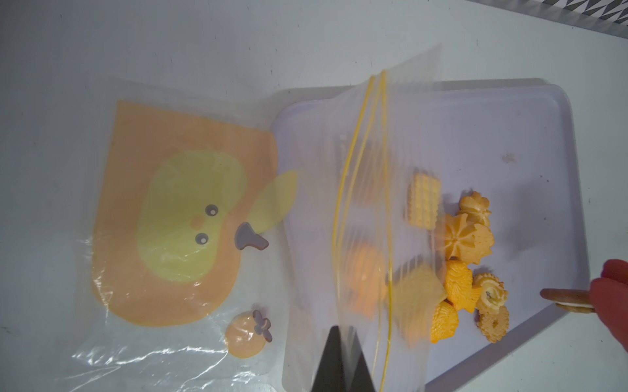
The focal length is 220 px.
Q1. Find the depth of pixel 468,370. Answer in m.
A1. 0.236 m

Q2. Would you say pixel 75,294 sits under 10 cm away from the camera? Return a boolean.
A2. false

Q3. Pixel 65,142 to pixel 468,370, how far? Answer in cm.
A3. 38.4 cm

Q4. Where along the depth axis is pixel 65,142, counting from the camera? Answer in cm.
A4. 13.2 cm

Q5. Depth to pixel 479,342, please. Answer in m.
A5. 0.252 m

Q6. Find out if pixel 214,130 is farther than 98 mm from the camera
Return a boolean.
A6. true

